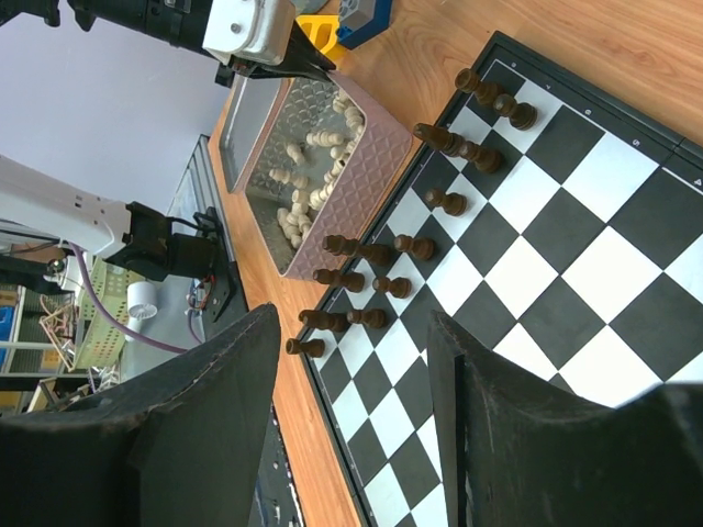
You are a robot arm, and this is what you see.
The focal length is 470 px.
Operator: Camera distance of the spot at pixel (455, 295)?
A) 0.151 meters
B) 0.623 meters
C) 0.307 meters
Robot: C) 0.307 meters
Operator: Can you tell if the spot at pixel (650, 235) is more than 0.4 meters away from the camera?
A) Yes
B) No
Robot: B) No
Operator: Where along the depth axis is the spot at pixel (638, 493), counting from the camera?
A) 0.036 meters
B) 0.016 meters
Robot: A) 0.036 meters
